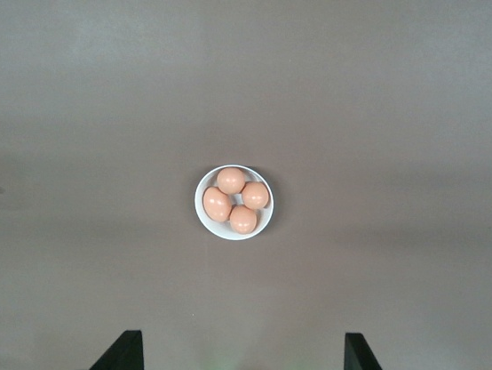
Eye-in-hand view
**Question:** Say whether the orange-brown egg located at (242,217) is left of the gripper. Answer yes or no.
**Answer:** Yes

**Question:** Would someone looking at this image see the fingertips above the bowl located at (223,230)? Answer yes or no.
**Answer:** No.

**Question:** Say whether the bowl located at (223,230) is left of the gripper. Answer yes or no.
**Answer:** Yes

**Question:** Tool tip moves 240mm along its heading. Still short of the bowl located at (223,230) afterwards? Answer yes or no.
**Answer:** Yes

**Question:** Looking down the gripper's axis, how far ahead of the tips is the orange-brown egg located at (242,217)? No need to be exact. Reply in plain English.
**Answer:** Along the tool axis, the orange-brown egg located at (242,217) sits beyond the tool tip by 36cm.

